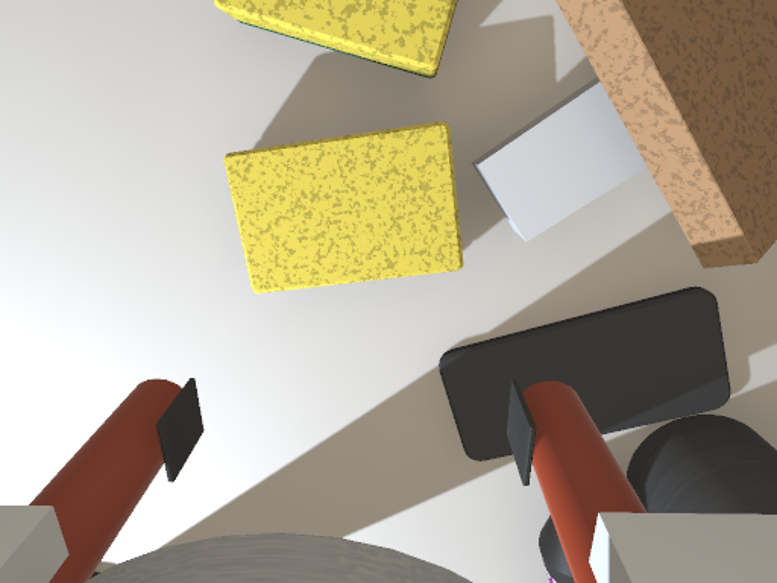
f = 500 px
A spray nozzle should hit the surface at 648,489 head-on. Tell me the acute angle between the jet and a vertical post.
around 90 degrees
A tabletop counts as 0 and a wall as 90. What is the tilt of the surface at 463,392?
around 0 degrees
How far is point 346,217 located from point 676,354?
around 20 cm
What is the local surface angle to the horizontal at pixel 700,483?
around 90 degrees
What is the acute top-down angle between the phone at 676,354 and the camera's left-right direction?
around 18 degrees
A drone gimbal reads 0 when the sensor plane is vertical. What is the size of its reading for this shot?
around 73 degrees
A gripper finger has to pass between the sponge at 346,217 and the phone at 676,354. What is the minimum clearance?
around 5 cm
